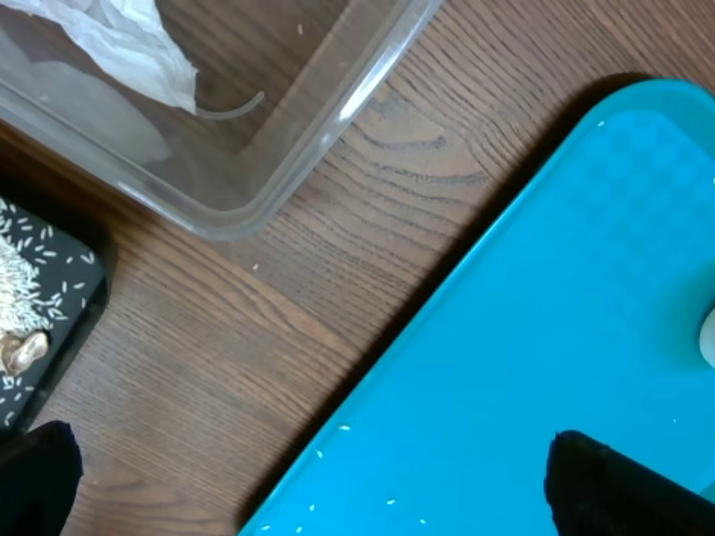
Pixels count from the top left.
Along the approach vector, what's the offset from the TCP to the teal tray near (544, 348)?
18.4 cm.
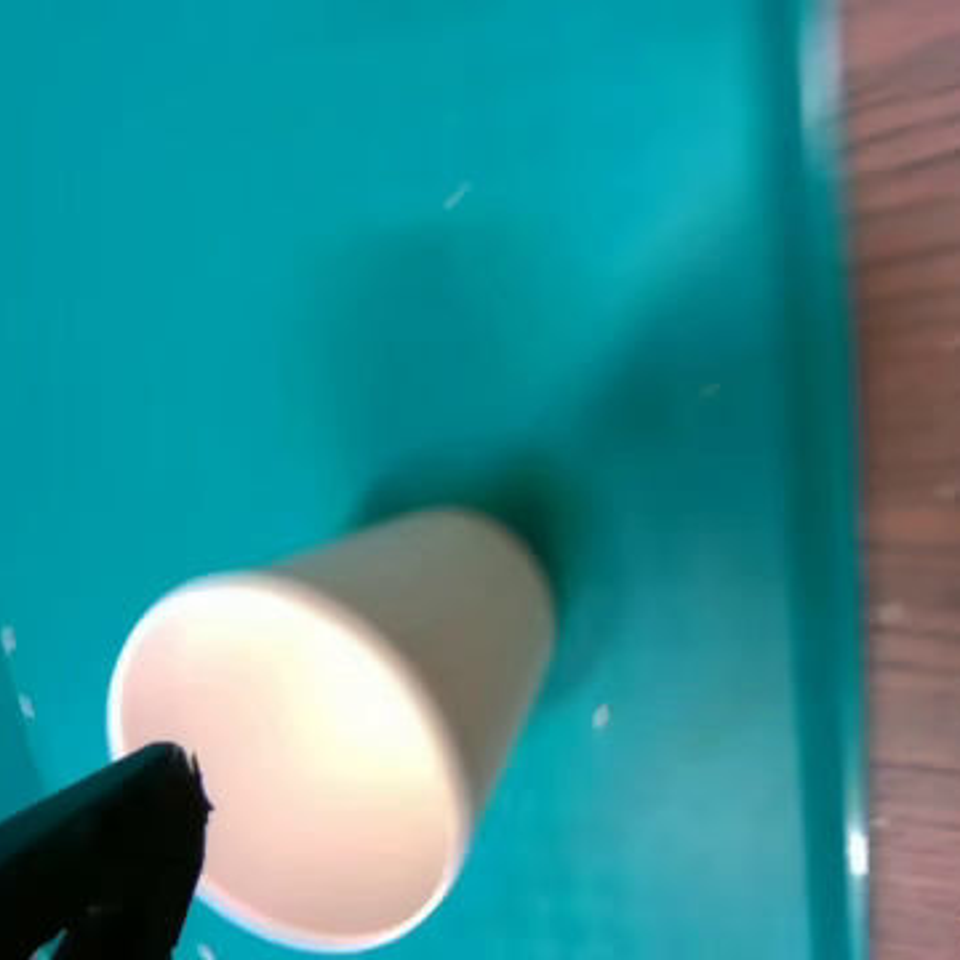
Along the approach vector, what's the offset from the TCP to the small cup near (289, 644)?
6.1 cm.
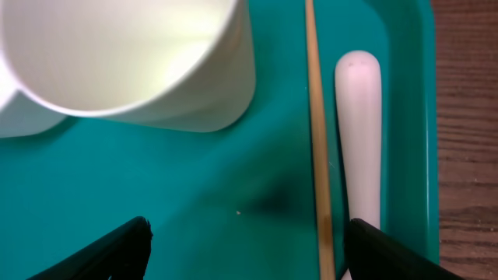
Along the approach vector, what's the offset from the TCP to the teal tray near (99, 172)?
6.3 cm.
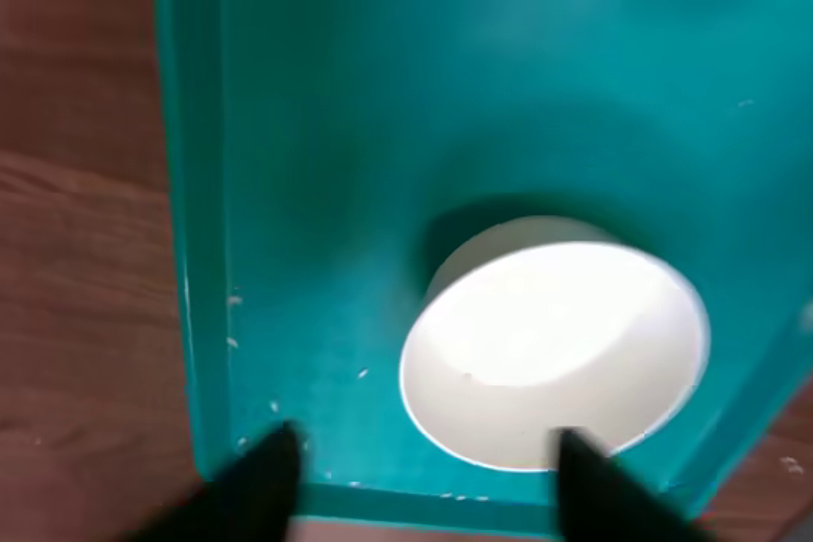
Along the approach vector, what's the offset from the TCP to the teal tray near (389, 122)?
12.2 cm.
